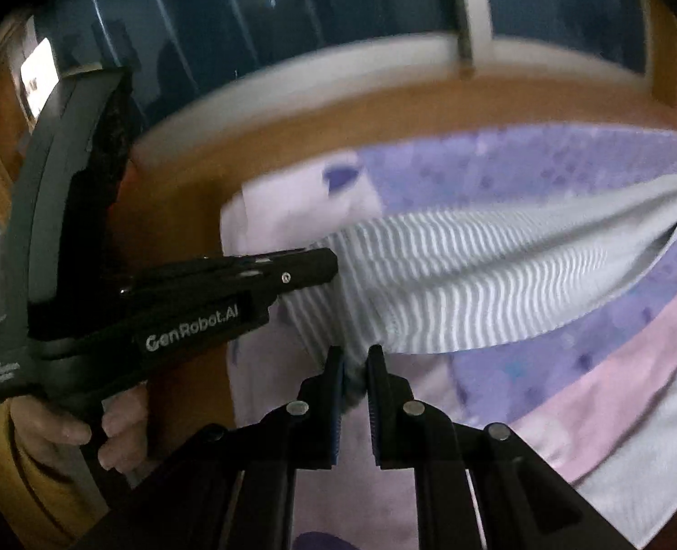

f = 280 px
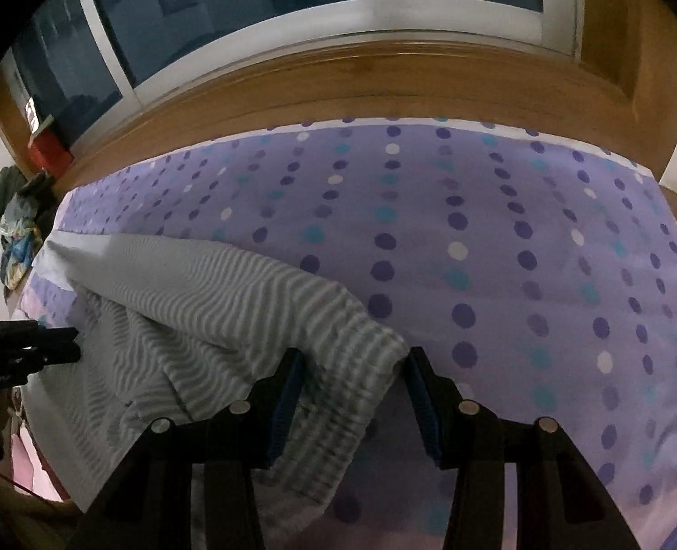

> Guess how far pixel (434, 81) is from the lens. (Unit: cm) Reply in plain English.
The depth is 20.2 cm.
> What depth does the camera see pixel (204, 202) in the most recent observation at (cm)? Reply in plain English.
Approximately 20.3 cm.
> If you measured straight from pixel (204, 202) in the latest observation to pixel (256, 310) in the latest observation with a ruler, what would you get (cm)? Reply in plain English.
That's roughly 13.2 cm.
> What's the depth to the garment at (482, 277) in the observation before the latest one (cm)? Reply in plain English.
About 14.3 cm.
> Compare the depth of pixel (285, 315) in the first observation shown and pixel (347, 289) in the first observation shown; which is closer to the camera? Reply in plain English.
Pixel (347, 289) in the first observation shown is closer.
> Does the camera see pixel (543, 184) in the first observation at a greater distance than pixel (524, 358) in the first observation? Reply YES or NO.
YES
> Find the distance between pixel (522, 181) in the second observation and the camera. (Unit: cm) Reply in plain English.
Roughly 14.3 cm.
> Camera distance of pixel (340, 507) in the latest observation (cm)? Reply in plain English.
The camera is 8.8 cm from pixel (340, 507) in the latest observation.
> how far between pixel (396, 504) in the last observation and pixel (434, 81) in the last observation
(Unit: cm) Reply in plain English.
roughly 30.6 cm
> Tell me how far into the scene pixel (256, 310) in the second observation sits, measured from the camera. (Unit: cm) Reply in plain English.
Roughly 12.2 cm.
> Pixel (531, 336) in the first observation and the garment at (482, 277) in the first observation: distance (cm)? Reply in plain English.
That's roughly 5.2 cm.
